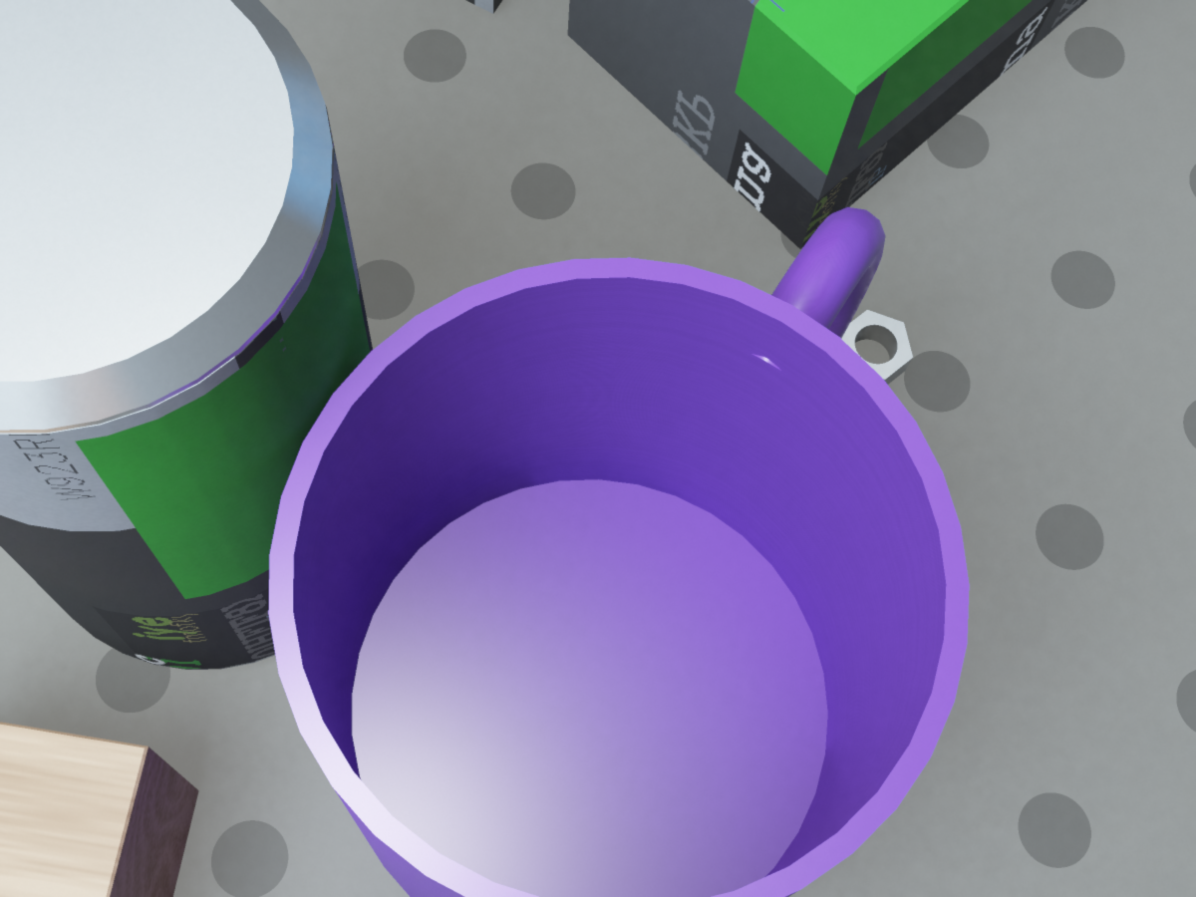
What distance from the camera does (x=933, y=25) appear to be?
0.274 meters

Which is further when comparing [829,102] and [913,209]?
[913,209]

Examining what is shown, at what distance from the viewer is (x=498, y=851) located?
27.2 centimetres

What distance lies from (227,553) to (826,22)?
13.4 cm

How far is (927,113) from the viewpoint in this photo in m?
0.314

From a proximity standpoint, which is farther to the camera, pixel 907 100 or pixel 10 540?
pixel 907 100

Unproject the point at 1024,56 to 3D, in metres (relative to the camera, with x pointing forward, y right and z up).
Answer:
(0.340, 0.090, 0.083)

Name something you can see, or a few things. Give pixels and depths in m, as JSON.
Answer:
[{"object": "mug", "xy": [622, 583], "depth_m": 0.290}]

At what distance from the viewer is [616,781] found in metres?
0.277

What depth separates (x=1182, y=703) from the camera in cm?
29.1

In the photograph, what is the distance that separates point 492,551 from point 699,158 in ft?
0.310

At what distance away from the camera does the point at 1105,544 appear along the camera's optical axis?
30.1 centimetres

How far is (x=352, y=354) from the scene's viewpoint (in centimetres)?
21.9

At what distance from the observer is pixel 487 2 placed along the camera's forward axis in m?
0.333

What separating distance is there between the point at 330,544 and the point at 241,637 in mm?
43

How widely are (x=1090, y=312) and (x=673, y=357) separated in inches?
4.59

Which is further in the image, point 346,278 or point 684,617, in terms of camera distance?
point 684,617

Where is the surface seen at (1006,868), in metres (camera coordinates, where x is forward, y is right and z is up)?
(0.279, 0.071, -0.073)
